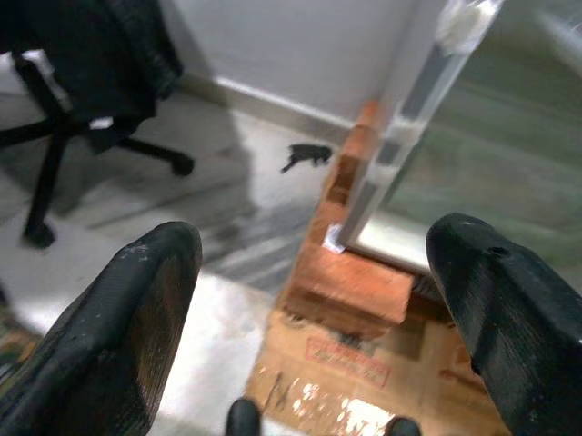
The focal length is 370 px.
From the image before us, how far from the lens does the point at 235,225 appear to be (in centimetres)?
89.8

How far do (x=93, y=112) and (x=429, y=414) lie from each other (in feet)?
2.641

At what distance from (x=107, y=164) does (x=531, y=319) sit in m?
1.024

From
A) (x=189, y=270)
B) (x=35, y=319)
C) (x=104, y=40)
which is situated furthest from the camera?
(x=35, y=319)

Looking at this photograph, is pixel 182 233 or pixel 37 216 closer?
pixel 182 233

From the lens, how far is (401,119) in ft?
1.270

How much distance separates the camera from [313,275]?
2.159 feet

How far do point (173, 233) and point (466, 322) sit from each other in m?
0.070

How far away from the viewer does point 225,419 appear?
2.294ft

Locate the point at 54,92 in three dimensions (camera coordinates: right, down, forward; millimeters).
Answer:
(-537, -287, 826)

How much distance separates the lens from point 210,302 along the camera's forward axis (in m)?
0.806

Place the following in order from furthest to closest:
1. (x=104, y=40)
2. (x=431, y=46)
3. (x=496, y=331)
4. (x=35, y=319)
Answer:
(x=35, y=319) → (x=104, y=40) → (x=431, y=46) → (x=496, y=331)

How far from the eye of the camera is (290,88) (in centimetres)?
94.7

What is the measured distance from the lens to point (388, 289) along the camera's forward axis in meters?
0.660

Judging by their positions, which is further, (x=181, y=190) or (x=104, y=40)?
(x=181, y=190)

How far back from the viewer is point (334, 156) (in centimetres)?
102.5

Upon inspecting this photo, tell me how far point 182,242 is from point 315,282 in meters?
0.580

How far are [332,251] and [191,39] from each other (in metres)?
0.649

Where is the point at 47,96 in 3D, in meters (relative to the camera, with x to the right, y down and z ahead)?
(-0.544, -0.273, 0.815)

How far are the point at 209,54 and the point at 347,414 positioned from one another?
89.2cm

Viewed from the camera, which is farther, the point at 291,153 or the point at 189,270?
the point at 291,153

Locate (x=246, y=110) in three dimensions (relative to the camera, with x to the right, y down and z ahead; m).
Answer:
(-0.132, -0.310, 1.050)

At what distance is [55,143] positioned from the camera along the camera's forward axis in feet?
2.836
